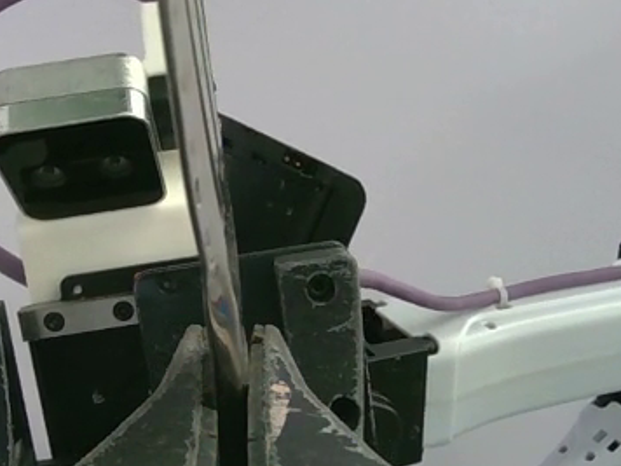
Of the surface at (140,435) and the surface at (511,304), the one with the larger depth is the surface at (511,304).
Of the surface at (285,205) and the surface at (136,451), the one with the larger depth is the surface at (285,205).
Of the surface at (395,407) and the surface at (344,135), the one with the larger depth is the surface at (344,135).
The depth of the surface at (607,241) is 70.5cm.
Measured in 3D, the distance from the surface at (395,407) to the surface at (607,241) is 45.9cm.
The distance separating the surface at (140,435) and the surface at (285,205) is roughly 19.6cm.
